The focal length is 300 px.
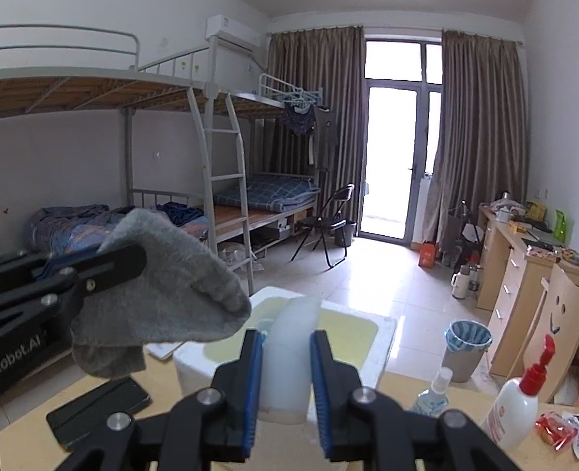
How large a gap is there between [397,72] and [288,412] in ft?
12.869

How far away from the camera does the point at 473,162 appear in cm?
284.0

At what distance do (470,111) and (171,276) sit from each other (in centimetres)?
355.6

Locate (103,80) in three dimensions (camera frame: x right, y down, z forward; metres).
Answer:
(-0.938, -0.818, 1.177)

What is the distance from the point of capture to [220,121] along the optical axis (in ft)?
10.675

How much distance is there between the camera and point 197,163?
3093 mm

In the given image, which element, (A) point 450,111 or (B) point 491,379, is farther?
(A) point 450,111

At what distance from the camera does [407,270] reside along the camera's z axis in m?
2.804

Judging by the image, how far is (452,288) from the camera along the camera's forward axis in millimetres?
2325

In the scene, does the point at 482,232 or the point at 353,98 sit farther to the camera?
the point at 353,98

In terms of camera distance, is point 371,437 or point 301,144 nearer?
point 371,437

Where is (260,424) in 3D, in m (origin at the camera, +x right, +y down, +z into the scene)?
(-0.023, 0.151, 0.207)

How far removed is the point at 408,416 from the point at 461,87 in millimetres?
3671

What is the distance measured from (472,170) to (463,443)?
3.535m

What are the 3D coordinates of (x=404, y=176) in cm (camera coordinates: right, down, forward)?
(138.4, -72.5, 342.9)

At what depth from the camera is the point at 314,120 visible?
2.847 metres

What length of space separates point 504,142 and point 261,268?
2.946 metres

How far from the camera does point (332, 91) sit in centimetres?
338.0

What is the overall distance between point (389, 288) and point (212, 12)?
11.414 ft

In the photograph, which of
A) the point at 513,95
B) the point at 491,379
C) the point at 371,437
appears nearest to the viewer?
the point at 371,437

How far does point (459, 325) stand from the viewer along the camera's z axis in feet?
4.589

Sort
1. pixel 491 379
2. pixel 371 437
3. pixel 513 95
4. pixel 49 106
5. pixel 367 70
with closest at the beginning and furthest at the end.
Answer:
pixel 371 437
pixel 491 379
pixel 49 106
pixel 513 95
pixel 367 70

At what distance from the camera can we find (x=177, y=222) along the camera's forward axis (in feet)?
5.852
